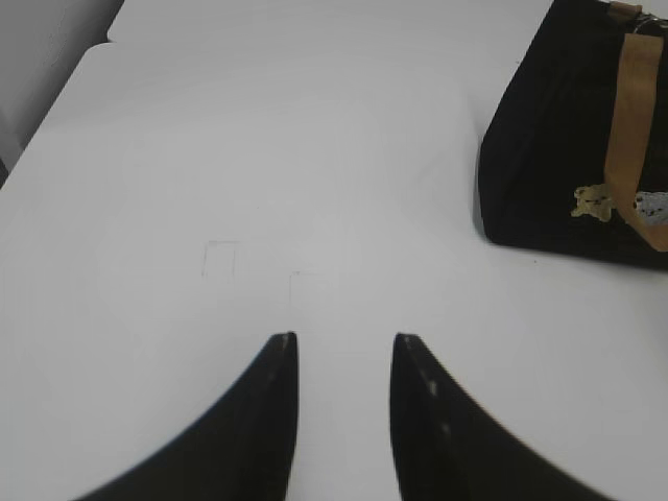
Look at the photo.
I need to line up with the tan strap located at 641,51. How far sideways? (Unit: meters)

Right 0.176 meters.

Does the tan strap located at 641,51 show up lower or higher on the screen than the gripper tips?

Higher.

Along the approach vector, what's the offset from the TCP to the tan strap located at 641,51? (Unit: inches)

Approximately 8.8 inches.

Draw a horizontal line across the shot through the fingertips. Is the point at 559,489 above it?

No.

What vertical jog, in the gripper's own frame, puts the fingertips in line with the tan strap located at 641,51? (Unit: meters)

Up 0.067 meters.

